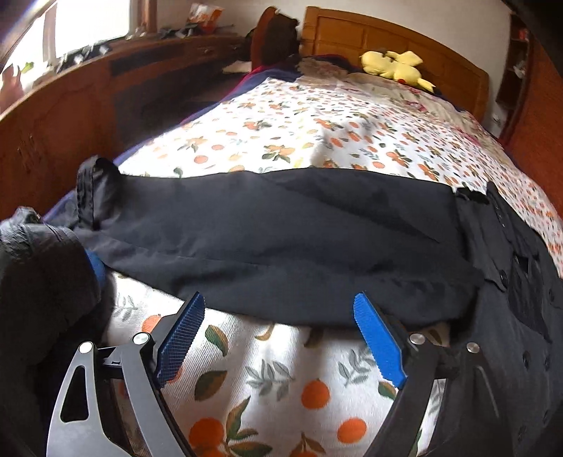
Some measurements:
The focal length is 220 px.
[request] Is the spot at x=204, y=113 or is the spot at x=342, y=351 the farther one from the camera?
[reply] spot at x=204, y=113
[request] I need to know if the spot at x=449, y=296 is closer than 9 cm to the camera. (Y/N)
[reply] N
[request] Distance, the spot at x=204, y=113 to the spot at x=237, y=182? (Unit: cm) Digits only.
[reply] 36.6
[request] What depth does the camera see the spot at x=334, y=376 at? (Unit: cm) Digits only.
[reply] 12.0
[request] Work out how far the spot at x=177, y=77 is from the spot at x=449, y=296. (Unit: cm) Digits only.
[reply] 127.1
